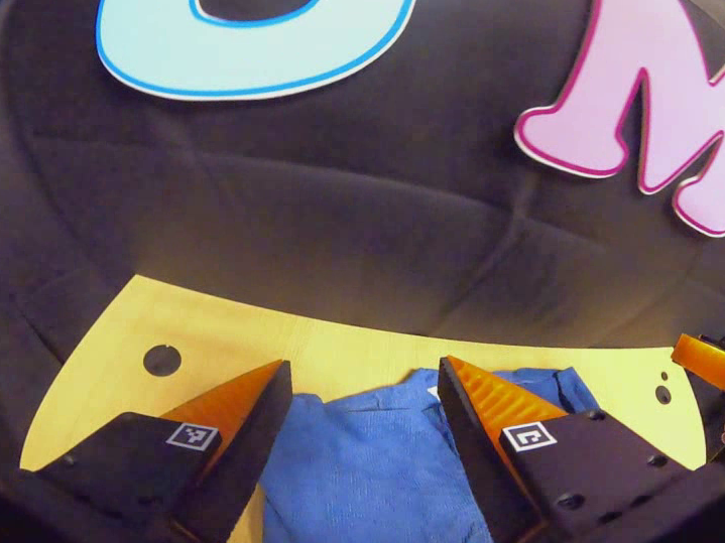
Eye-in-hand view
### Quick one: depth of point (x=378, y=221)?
The camera is 29.2 cm from point (x=378, y=221).

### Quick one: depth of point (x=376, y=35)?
The camera is 15.7 cm from point (x=376, y=35).

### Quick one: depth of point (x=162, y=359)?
The camera is 34.2 cm from point (x=162, y=359).

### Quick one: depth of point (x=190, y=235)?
The camera is 33.3 cm from point (x=190, y=235).

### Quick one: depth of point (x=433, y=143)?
The camera is 22.7 cm from point (x=433, y=143).

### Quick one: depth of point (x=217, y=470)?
The camera is 6.4 cm from point (x=217, y=470).

